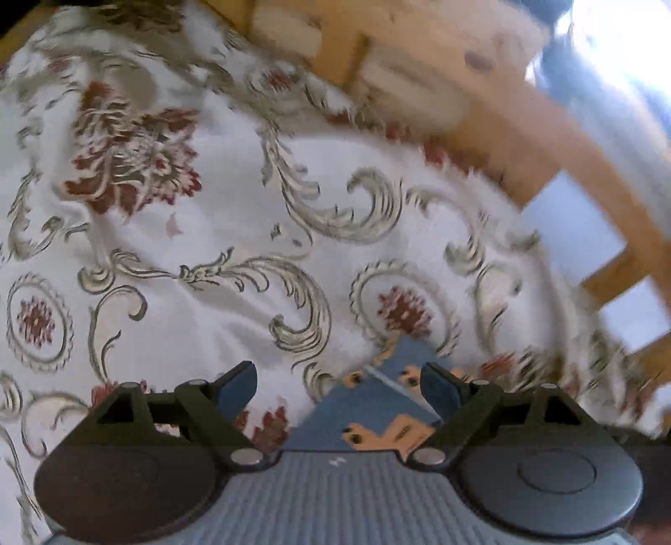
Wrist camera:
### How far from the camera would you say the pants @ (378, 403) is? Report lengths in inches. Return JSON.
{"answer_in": 7.9}

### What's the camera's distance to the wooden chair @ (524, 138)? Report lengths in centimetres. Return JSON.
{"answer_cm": 25.7}

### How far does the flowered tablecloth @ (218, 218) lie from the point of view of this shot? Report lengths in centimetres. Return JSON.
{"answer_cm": 23.1}

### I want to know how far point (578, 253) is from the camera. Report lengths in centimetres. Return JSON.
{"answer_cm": 30.0}

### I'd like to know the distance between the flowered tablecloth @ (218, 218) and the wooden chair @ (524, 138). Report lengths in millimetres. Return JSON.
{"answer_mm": 313}

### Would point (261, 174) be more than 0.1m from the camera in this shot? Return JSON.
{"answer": true}

